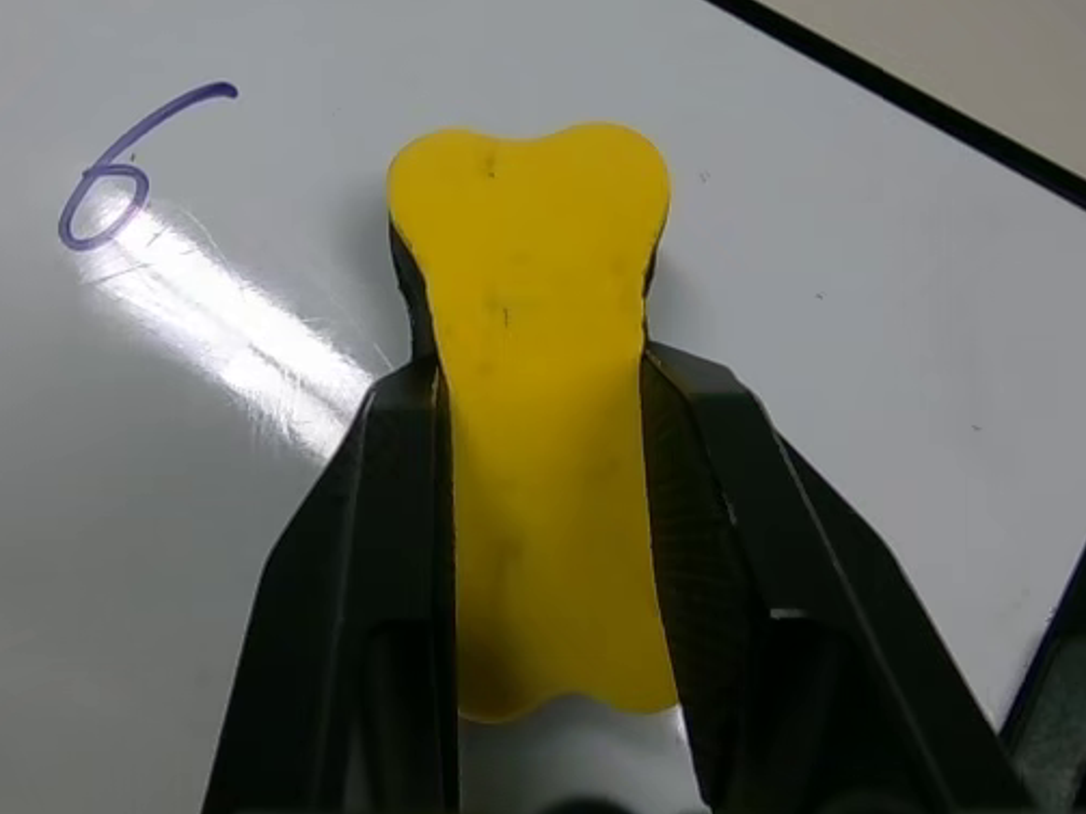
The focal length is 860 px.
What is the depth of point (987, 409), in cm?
12.1
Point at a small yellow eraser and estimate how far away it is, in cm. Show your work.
Position in the image: (534, 236)
Edge pixels: (526, 142), (551, 696)
Size in pixels = √((551 - 526)² + (696 - 142)²) = 555 px
True size ≈ 6.6 cm
Depth = focal length × true size / size in pixels = 860 × 6.6 / 555 = 10.2 cm
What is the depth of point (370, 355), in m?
0.126
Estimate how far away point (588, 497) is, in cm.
9.5
